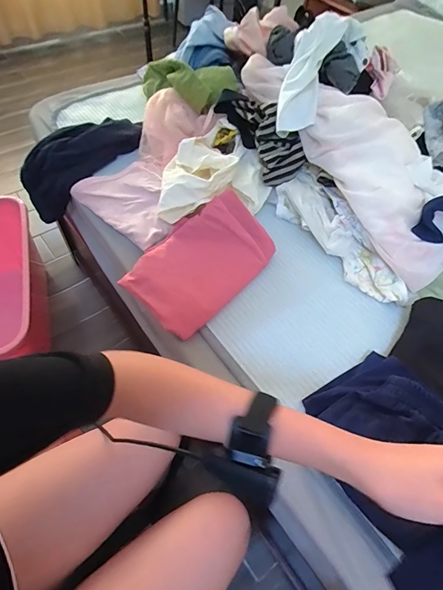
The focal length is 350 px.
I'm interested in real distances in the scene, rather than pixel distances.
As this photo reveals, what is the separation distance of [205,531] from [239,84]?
889mm

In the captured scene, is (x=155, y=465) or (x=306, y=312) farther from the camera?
(x=306, y=312)

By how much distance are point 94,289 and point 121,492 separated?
86.6cm

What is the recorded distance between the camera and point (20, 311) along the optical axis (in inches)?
53.31

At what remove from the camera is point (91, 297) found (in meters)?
1.225

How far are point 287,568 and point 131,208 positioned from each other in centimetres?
90.9

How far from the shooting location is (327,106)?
0.658 metres

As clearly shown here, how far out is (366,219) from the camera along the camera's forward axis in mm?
624

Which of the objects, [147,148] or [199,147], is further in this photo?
[147,148]

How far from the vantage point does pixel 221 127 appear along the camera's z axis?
0.770m

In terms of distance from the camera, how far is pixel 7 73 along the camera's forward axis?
1.973 m

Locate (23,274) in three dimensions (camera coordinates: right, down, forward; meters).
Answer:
(-0.731, -0.075, 1.287)

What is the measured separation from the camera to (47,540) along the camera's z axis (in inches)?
17.24

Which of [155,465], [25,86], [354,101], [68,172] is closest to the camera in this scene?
[155,465]

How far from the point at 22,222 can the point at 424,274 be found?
44.85 inches

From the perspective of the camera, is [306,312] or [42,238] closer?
[306,312]

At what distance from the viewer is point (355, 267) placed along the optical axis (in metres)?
0.650

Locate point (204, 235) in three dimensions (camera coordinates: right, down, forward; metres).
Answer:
(-0.031, -0.106, 0.620)

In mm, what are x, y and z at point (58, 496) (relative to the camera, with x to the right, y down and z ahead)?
(-217, 268, 462)

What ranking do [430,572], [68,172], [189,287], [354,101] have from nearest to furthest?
[430,572] < [189,287] < [354,101] < [68,172]

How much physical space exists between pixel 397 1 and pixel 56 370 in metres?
1.864

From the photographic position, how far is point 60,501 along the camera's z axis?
46.0cm

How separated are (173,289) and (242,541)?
381 millimetres
